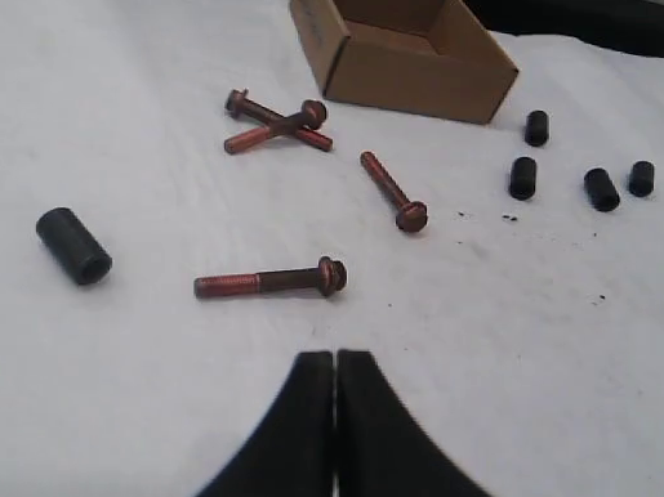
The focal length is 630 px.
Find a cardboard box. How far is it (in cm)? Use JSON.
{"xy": [448, 62], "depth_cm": 45.9}
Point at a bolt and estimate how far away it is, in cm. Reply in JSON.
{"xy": [410, 219], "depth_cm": 36.3}
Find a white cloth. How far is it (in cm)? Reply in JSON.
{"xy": [75, 410], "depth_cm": 23.2}
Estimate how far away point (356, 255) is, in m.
0.341
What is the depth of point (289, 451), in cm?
8.2
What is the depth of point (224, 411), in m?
0.250
